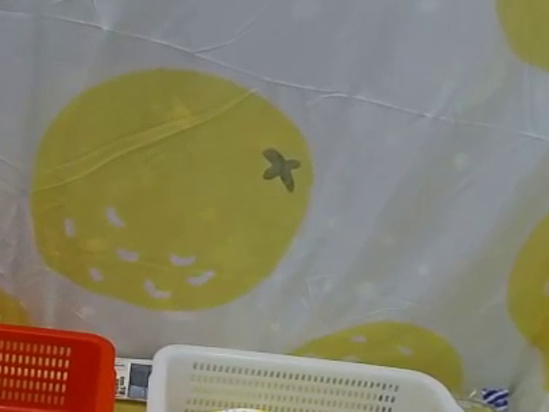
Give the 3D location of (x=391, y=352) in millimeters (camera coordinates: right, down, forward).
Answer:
(157, 220, 870)

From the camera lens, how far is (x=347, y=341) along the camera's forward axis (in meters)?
0.858

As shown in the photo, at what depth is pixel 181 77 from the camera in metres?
0.676

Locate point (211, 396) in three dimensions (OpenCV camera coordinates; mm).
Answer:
(-74, 253, 739)

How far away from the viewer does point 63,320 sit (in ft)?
2.548

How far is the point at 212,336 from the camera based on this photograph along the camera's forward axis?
2.744 feet

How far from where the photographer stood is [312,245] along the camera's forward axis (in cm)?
79.8

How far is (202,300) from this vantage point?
80.7 centimetres

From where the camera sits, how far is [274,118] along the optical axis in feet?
2.365

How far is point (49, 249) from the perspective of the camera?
724 millimetres

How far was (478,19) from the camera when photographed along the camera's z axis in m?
0.712
